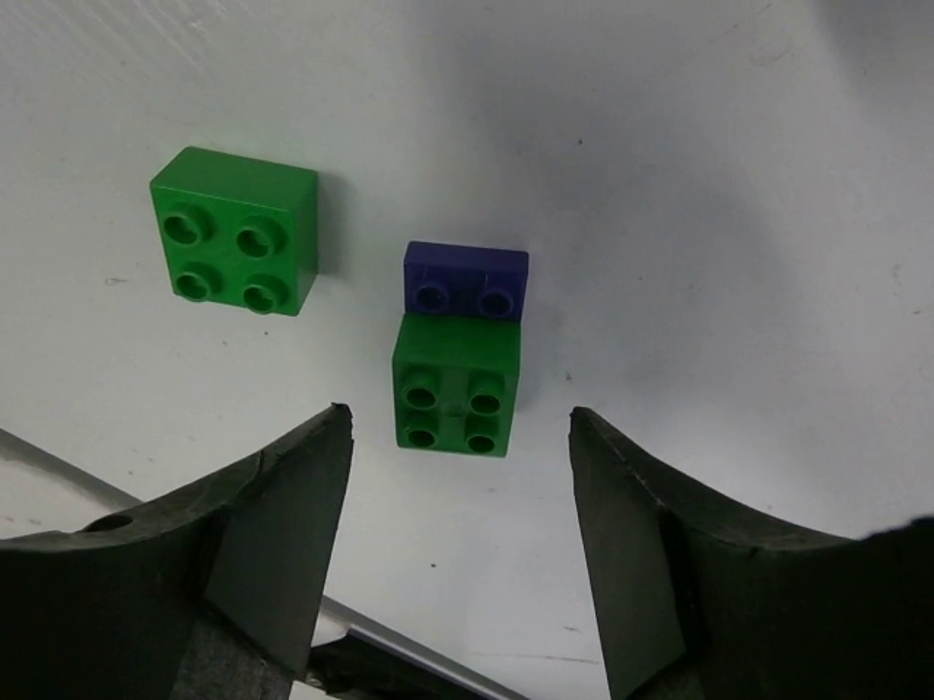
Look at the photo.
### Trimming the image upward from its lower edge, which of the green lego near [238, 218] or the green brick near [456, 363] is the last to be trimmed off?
the green lego

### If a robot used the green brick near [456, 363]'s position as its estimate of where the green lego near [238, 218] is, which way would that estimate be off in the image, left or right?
right

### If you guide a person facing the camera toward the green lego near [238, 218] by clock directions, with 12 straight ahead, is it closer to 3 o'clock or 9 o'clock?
3 o'clock

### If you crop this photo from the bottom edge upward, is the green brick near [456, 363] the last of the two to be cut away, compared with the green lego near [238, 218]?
no

